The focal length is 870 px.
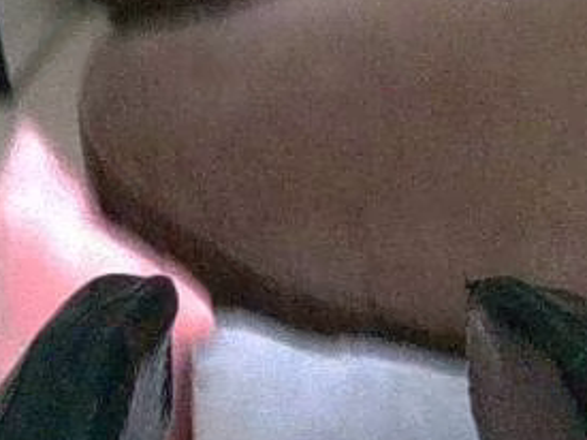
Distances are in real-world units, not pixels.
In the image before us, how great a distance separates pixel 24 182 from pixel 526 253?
32.9 cm

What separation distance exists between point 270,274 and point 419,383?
0.10m

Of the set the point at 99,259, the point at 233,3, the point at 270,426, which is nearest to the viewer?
the point at 270,426

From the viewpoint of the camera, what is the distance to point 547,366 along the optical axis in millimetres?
79

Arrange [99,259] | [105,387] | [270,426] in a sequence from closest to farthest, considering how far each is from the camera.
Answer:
[105,387], [270,426], [99,259]

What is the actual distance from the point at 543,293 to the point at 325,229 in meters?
0.37

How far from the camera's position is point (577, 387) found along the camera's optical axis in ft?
0.24

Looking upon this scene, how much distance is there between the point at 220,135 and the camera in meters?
0.52

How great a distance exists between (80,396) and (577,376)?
1.64 inches

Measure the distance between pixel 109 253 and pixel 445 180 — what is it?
19.8cm

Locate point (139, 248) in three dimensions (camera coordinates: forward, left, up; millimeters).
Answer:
(522, 93, -18)

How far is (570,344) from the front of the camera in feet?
0.26

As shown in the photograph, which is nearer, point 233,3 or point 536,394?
point 536,394

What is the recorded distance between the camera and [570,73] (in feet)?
1.70

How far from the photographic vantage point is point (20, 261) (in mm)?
520

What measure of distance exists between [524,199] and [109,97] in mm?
292

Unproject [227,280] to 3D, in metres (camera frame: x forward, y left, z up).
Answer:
(0.484, 0.037, -0.035)

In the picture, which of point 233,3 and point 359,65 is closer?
point 359,65

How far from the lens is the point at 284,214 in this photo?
18.74 inches

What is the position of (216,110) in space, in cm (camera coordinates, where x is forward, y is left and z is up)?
(54.0, 4.8, 6.8)

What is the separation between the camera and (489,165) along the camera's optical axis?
47.1cm

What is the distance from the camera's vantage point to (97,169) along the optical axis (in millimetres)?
564

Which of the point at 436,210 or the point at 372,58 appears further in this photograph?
the point at 372,58
